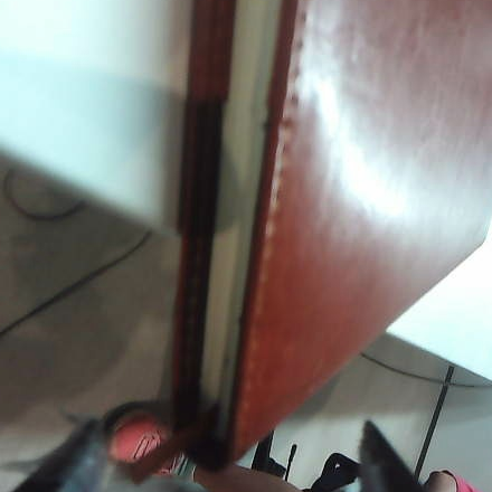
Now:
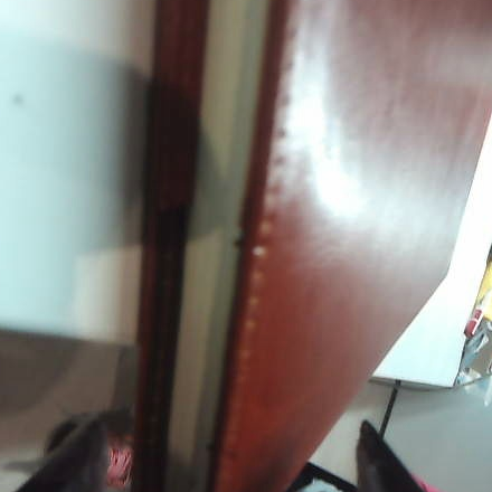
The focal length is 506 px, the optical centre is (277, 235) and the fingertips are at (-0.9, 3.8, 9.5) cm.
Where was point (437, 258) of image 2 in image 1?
[465, 226]
